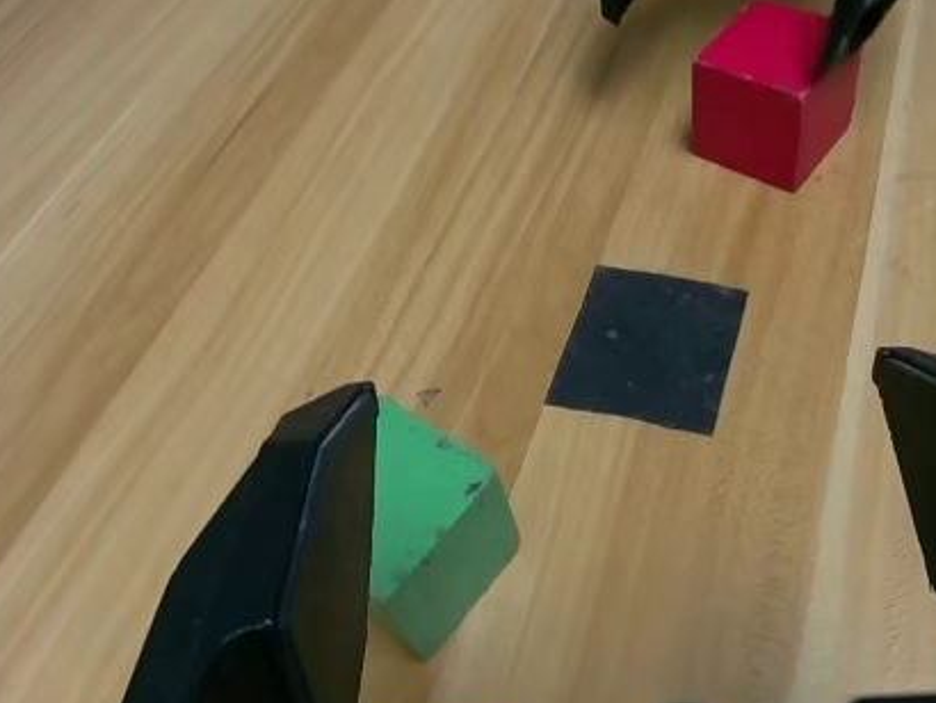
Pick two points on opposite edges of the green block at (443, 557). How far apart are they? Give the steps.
True size ≈ 5.2 cm
Endpoints: (440, 647), (449, 438)
Size in pixels = √((449 - 440)² + (647 - 438)²) = 209 px
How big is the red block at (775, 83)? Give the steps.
True size ≈ 5.3 cm
Endpoints: (740, 172), (804, 11)
Size in pixels = √((804 - 740)² + (172 - 11)²) = 173 px
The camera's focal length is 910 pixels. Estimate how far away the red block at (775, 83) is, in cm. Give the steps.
Distance from the camera = focal length × true size / size in pixels = 910 × 5.3 / 173 = 27.9 cm
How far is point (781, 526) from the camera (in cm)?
23.0
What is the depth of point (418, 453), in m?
0.21
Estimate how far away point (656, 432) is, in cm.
25.2
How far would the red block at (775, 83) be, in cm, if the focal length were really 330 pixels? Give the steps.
Distance from the camera = focal length × true size / size in pixels = 330 × 5.3 / 173 = 10.1 cm
